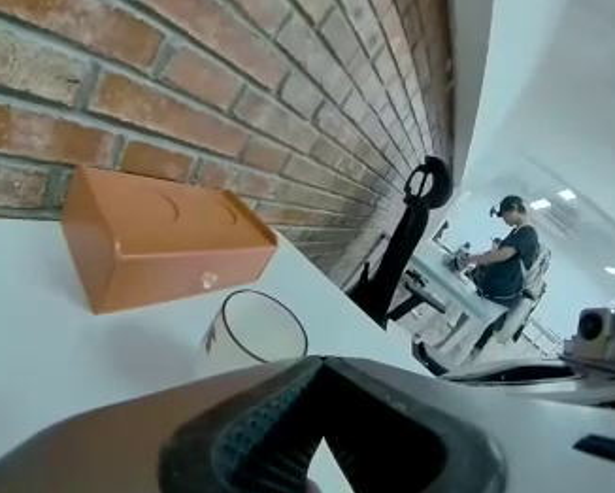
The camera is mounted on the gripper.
(1) Given 120 cm, is pixel (314,297) nearer the camera than that?
Options: Yes | No
Solution: Yes
(2) I'd like the distance from the camera to pixel (351,102).
Options: 31.3 cm | 55.8 cm
Solution: 55.8 cm
(3) what is distance of pixel (349,172) to the camera
Options: 172.5 cm | 78.9 cm
Solution: 78.9 cm
